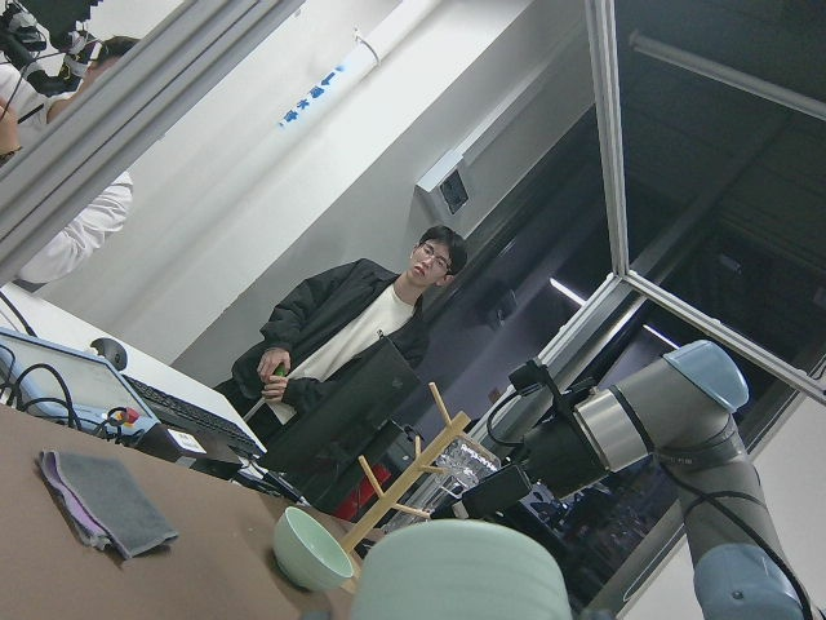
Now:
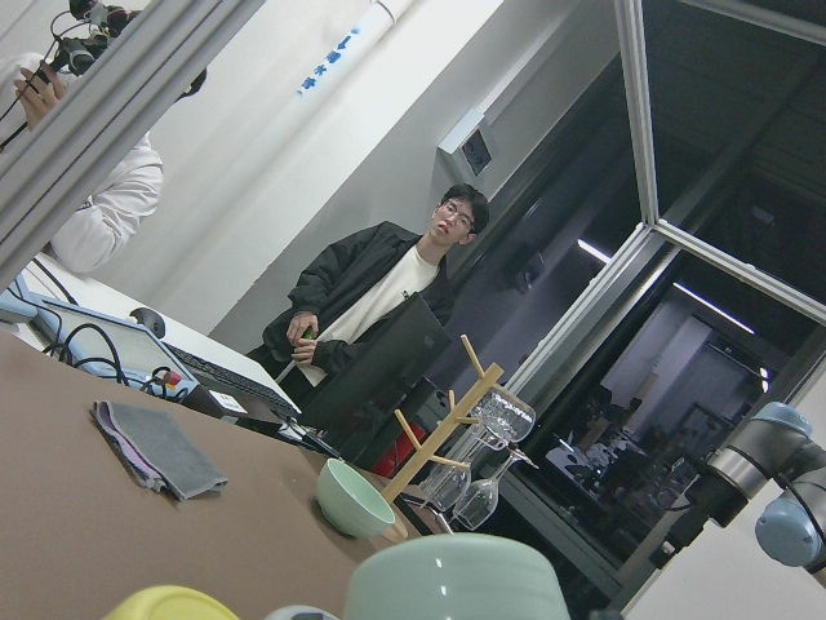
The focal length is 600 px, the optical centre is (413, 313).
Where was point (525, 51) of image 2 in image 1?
[505, 95]
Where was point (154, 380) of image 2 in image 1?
[109, 421]
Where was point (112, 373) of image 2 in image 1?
[65, 413]
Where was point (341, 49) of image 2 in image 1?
[324, 85]
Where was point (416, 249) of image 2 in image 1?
[393, 289]
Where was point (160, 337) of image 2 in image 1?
[120, 369]
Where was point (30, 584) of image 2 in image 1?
out of view
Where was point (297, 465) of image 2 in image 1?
[255, 512]
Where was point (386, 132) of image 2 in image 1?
[365, 167]
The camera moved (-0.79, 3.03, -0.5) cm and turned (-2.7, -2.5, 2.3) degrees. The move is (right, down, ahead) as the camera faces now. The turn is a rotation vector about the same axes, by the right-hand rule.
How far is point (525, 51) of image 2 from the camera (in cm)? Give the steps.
Same point in image 1: (505, 95)
Lens distortion: small
With the camera's turn undone = (505, 95) rotated by (2.7, 2.5, -2.3) degrees = (524, 56)
Parallax in y = 56 - 51 = 5 px, too small to triangulate
Depth by eye ≈ 287.5 cm
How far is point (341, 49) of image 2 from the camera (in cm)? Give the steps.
Same point in image 1: (324, 85)
Lens distortion: small
With the camera's turn undone = (324, 85) rotated by (2.7, 2.5, -2.3) degrees = (339, 57)
Parallax in y = 57 - 49 = 8 px, too small to triangulate
Depth by eye ≈ 262.7 cm
